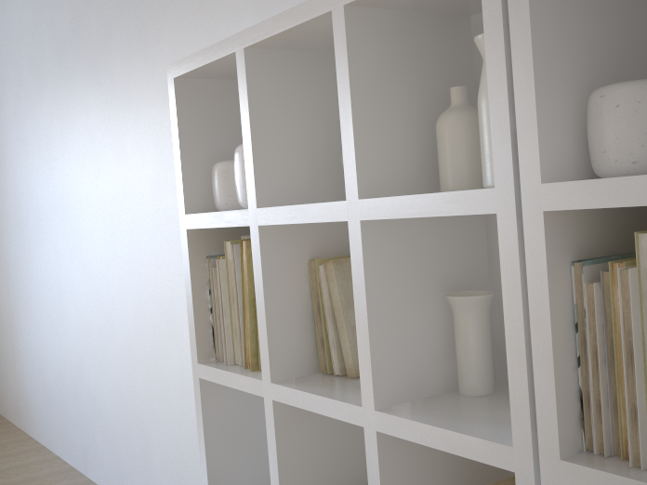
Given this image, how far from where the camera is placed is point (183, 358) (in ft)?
10.5

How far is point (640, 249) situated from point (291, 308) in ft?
3.20

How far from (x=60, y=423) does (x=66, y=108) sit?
6.00ft

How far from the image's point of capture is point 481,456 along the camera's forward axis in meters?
1.36

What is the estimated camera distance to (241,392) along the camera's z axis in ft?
7.63

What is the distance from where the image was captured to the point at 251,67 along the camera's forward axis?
1.90 m

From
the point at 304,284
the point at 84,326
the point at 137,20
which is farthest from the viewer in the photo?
the point at 84,326

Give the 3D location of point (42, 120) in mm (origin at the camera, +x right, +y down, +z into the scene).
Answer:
(-1544, -671, 4517)

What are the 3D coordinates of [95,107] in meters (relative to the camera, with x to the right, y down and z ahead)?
(-1.05, -0.62, 3.79)

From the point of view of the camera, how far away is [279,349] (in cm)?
193

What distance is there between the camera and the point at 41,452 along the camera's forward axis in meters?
4.95

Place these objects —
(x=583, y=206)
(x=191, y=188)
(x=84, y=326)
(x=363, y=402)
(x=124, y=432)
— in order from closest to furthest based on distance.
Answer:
1. (x=583, y=206)
2. (x=363, y=402)
3. (x=191, y=188)
4. (x=124, y=432)
5. (x=84, y=326)

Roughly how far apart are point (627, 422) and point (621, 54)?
0.57 metres

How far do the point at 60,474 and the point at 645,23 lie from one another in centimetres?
404

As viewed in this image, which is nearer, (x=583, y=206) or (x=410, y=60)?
(x=583, y=206)

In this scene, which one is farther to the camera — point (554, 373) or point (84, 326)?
point (84, 326)

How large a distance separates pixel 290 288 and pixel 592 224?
2.81 ft

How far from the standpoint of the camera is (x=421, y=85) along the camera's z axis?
1.66 meters

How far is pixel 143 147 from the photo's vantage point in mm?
3352

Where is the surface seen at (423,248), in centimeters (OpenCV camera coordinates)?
(20, 1, 166)

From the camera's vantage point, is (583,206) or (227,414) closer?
(583,206)

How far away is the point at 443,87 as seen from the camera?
1698 mm

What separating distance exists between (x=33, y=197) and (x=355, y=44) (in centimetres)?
367
